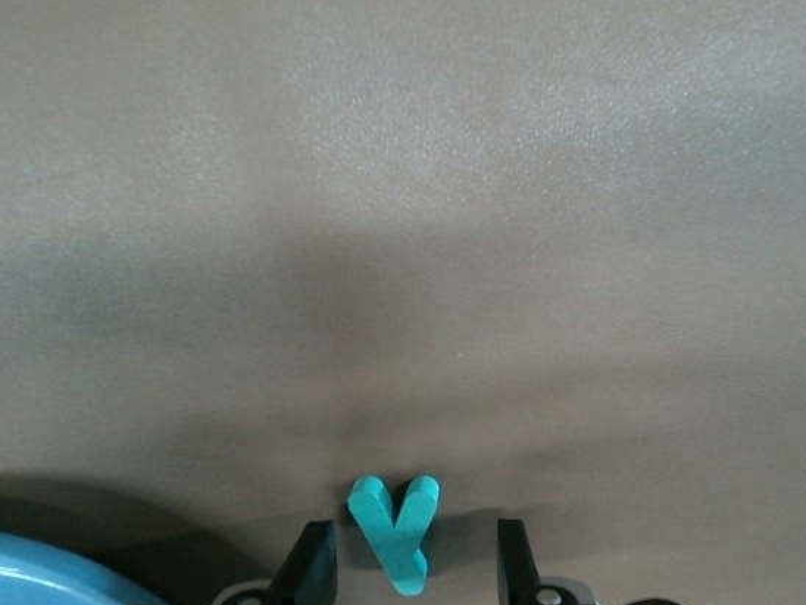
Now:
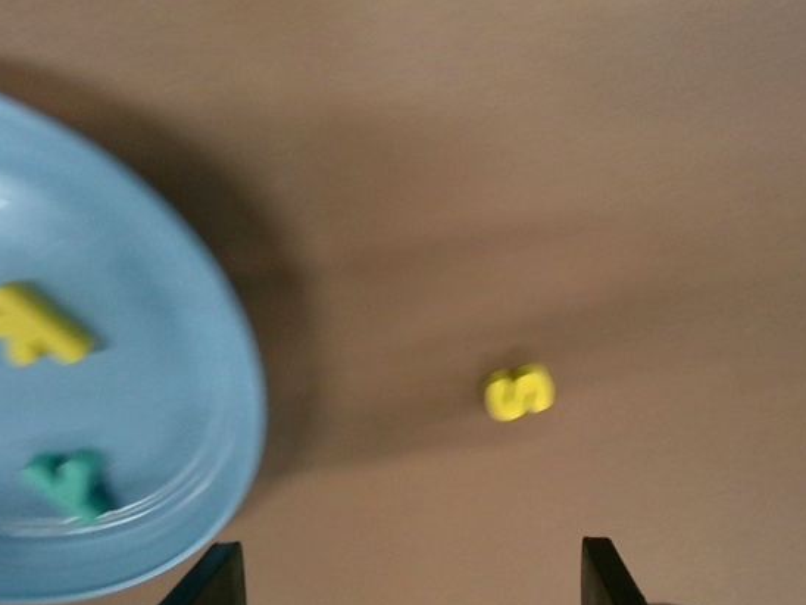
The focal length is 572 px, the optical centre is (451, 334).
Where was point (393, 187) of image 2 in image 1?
[469, 592]
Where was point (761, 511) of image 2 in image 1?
out of view
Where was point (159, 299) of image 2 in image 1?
out of view
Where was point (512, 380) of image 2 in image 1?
out of view
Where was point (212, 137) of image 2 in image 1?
[270, 547]
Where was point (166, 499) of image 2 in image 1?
out of view
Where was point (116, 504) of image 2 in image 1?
out of view
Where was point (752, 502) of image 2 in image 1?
out of view
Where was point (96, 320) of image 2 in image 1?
out of view
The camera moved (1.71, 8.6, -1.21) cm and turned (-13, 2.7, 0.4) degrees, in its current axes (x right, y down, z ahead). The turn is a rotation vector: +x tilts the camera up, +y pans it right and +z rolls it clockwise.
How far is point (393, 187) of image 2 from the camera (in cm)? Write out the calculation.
Match in image 1: (469, 592)
Lens distortion: small
Corrected for the turn = (469, 592) rotated by (13, -2.7, -0.4) degrees = (443, 448)
Parallax in y = 448 − 187 = 261 px
Pixels from centre = 448 − 334 = 114 px
Depth = (focal length × move down − pixels from centre × move ahead) / parallax = (572 × 8.6 − 114 × (-1.21)) / 261 = (4919.2 − (-137.94)) / 261 = 5057.14 / 261 = 19.4 cm
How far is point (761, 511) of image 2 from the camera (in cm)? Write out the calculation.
Match in image 1: out of view, so can't triangulate
Estimated depth ≈ 27.5 cm
